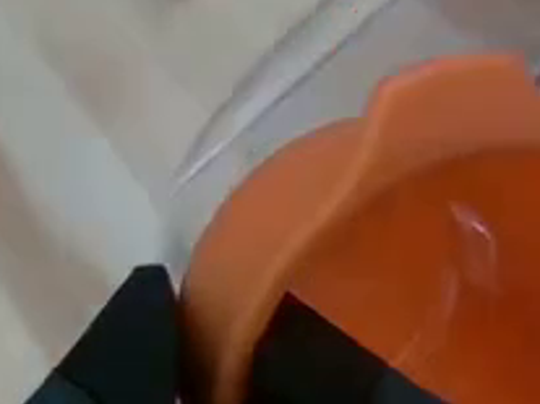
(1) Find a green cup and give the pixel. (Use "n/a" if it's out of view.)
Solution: n/a
